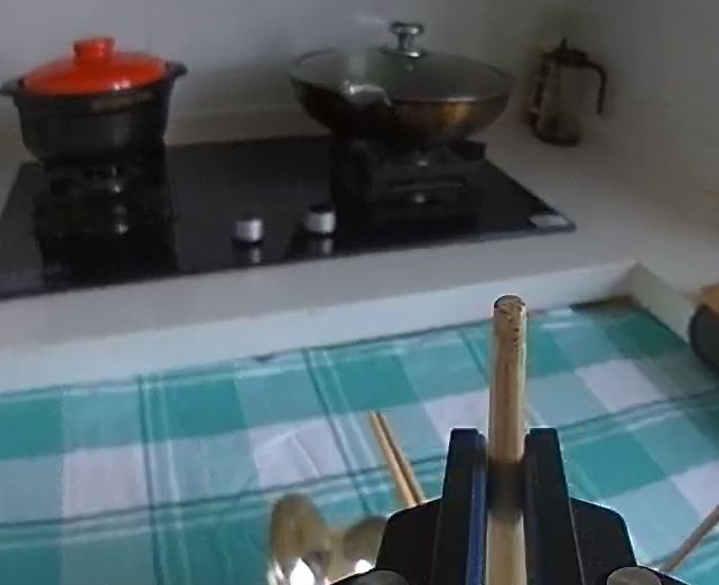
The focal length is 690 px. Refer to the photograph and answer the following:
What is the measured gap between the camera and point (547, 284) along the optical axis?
30.93 inches

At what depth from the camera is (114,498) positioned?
541 mm

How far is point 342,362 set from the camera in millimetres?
714

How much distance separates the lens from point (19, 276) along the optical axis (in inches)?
28.25

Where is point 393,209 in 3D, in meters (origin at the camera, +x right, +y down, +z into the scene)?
(0.044, -0.109, 0.907)

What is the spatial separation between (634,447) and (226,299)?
43.0cm

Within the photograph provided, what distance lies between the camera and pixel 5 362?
61.5 centimetres

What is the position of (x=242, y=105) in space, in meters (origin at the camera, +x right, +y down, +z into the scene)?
(-0.210, -0.317, 1.160)

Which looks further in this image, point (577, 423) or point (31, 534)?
point (577, 423)

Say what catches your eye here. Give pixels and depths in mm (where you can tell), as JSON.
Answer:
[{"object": "orange-lidded pot", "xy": [95, 104], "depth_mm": 751}, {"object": "wooden chopstick", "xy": [506, 362]}, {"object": "stove", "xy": [269, 216], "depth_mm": 869}, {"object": "teal checked cloth", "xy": [56, 541], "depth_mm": 494}]

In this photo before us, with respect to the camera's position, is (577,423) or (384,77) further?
(384,77)

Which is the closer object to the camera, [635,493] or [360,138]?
[635,493]

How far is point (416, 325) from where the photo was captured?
0.748 m

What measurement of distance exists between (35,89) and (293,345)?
441mm

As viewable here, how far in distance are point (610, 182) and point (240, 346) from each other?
680 millimetres

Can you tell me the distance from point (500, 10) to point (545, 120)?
0.751 ft

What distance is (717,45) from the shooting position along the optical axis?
883mm

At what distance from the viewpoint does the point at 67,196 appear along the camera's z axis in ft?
2.641
